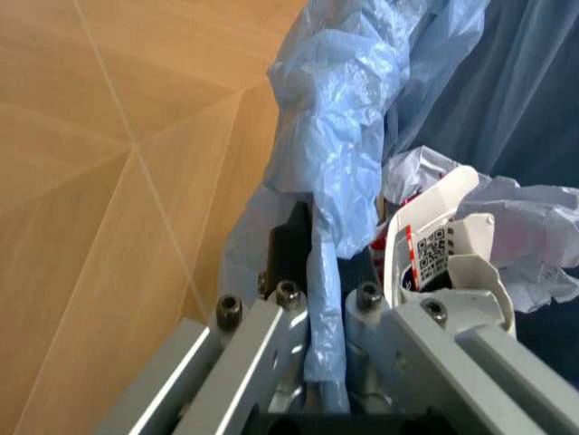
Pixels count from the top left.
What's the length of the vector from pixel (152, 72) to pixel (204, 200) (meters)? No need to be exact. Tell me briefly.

The Euclidean distance from pixel (152, 72) to pixel (204, 200) measures 0.23 m.

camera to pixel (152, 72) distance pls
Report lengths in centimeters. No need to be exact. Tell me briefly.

The distance from the camera to pixel (152, 72) is 54 cm.

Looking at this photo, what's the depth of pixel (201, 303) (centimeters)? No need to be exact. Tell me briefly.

In camera coordinates, pixel (201, 303) has a depth of 42 cm.

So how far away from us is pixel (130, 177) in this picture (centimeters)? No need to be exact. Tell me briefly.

From the lens, pixel (130, 177) is about 46 cm away.

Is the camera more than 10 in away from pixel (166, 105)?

Yes

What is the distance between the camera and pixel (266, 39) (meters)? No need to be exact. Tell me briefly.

Pixel (266, 39) is at a depth of 0.62 m.

